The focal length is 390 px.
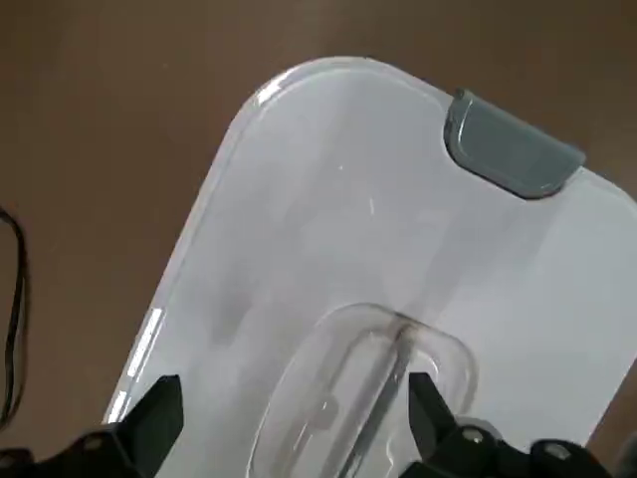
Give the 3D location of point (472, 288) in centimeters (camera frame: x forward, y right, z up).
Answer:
(18.3, 7.3, -2.3)

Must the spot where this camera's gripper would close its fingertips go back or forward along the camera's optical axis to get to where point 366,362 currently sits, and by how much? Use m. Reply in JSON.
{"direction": "forward", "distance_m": 0.030}

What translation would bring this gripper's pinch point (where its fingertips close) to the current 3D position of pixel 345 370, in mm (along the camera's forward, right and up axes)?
(30, 21, -8)

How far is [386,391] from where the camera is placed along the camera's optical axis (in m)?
0.189

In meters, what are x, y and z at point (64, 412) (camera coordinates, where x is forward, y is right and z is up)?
(0.182, -0.122, -0.082)

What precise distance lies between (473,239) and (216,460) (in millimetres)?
164

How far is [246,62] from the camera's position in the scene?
0.166 meters

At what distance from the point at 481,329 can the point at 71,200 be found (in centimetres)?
19.9

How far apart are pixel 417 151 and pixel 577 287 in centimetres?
10.5

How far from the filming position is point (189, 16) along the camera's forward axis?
0.163m

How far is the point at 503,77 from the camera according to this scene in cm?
17.3

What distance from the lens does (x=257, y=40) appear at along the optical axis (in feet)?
0.541

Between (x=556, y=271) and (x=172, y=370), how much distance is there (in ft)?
0.620

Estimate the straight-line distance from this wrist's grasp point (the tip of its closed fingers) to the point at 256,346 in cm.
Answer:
3.3

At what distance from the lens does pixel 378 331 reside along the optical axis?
18.4cm

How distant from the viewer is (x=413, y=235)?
17.7 centimetres

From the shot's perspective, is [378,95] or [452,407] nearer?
[378,95]

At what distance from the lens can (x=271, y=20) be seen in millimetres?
165

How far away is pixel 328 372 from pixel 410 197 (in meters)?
0.092

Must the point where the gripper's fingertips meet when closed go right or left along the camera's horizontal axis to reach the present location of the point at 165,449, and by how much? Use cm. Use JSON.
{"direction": "left", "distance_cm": 4.2}

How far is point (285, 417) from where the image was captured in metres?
0.188

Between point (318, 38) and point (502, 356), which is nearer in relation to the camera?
point (318, 38)

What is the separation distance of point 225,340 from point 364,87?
130mm

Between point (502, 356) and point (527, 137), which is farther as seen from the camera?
point (502, 356)

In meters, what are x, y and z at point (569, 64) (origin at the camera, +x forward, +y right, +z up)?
(0.175, 0.114, 0.081)
